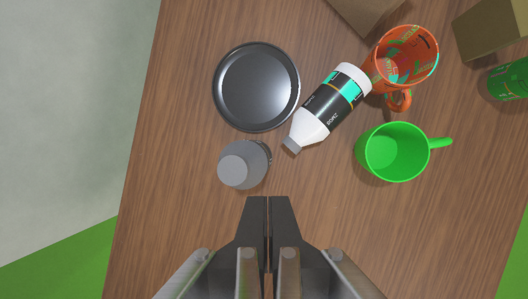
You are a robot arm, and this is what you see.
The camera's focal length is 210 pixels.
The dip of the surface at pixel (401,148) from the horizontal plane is 81°.
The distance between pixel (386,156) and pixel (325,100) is 13.7cm.
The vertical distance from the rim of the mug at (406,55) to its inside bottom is 7.4cm.
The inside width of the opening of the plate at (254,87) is 13.7cm.
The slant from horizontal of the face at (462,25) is 90°.
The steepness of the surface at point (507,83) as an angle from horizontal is 90°.
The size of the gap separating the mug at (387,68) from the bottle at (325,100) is 0.3cm.
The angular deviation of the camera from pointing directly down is 7°.
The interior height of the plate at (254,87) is 0.8cm.
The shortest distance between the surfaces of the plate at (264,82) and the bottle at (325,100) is 0.9cm.
